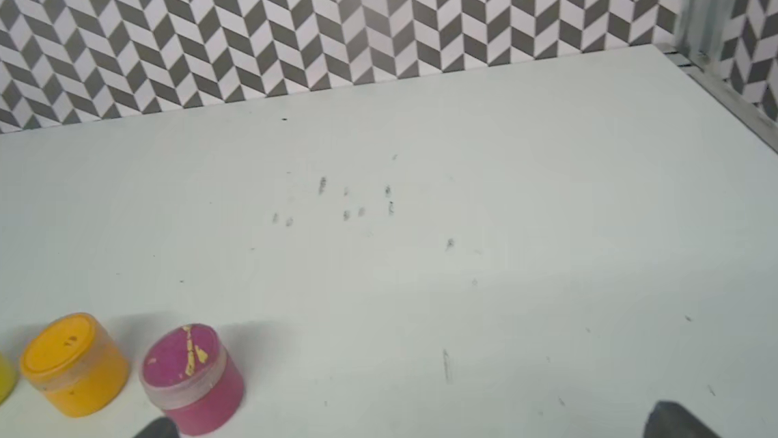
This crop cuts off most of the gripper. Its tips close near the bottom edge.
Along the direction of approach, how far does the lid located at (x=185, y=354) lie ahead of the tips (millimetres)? 86 millimetres
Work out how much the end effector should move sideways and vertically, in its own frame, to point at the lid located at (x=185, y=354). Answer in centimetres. 9.4 centimetres left, 7.2 centimetres down
